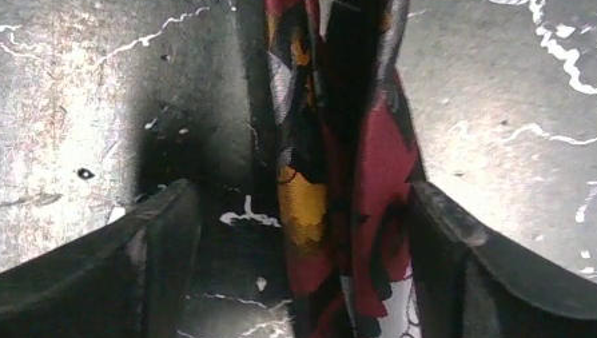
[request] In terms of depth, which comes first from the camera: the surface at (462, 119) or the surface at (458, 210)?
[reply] The surface at (458, 210)
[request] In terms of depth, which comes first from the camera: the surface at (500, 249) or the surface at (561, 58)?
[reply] The surface at (500, 249)
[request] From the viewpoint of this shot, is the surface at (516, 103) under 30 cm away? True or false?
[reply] True
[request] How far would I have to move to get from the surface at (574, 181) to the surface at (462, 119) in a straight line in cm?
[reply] About 4.2 cm
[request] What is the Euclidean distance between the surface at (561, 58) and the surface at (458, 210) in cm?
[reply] About 7.5 cm
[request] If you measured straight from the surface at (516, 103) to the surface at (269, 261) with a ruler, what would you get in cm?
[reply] About 8.4 cm
